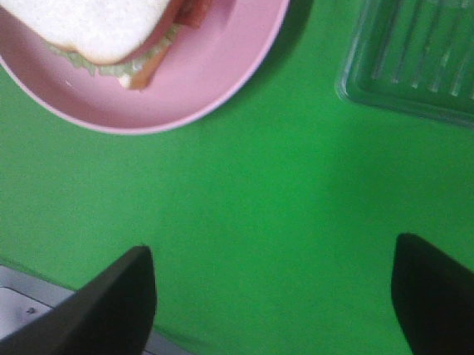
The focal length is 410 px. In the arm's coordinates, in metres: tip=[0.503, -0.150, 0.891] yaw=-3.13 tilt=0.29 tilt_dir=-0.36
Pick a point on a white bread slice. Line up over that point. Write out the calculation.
White bread slice: at (100, 19)
Where the gripper would land: (325, 152)
Gap right in the image ≈ -0.125 m
Gap up in the image ≈ 0.077 m
Image right, in the arm's axes = (cos(yaw), sin(yaw)) = (cos(-3.13), sin(-3.13)) = (-1.000, -0.012)
Image up, in the arm's axes = (-sin(yaw), cos(yaw)) = (0.012, -1.000)
Move = gap right × image right + gap up × image up = -0.125 × (-1.000, -0.012) + 0.077 × (0.012, -1.000) = (0.126, -0.075) m
Target = tip + move = (0.503, -0.150) + (0.126, -0.075) = (0.629, -0.225) m
Distance to move = √(0.126² + (-0.075)²) = 0.147 m
Lined up already (within 0.02 m)? 0.147 ≥ 0.02, so no
